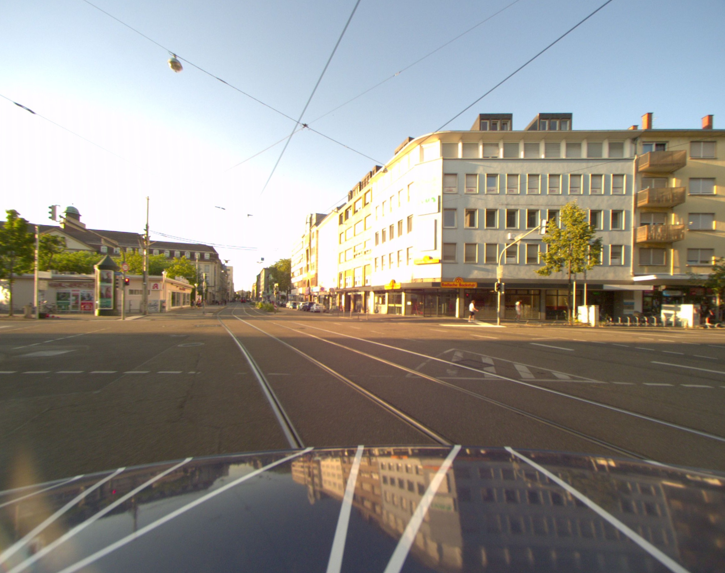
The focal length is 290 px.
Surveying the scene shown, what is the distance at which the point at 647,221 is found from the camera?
25.4 m

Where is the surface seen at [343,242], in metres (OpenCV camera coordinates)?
(-2.98, -6.82, 45.80)

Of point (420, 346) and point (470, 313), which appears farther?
point (470, 313)

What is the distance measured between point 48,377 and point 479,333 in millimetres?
16390

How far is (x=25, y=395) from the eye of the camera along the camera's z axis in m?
4.92

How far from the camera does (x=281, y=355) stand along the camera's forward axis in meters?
8.56

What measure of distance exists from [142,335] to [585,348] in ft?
60.6

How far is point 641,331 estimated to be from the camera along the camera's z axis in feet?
61.8

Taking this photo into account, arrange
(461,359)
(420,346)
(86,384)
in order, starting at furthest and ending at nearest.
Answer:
(420,346)
(461,359)
(86,384)

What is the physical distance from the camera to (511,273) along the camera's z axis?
25226 mm

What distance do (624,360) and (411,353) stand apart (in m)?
6.46

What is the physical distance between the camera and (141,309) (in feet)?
102

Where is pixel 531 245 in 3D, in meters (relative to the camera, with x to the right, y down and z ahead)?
(14.84, -3.53, 25.44)

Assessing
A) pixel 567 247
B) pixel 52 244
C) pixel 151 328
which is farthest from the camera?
pixel 52 244

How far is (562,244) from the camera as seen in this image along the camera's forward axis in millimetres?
22145

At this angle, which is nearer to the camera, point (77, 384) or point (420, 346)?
point (77, 384)

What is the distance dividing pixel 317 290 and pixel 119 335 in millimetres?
42602

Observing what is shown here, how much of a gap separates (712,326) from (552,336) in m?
16.6

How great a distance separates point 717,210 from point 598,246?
50.4 feet

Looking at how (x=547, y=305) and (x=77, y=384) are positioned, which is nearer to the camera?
(x=77, y=384)

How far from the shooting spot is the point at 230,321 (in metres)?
20.7

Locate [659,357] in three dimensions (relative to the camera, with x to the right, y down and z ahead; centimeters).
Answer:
(968, 232, 924)

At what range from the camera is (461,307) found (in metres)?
25.2
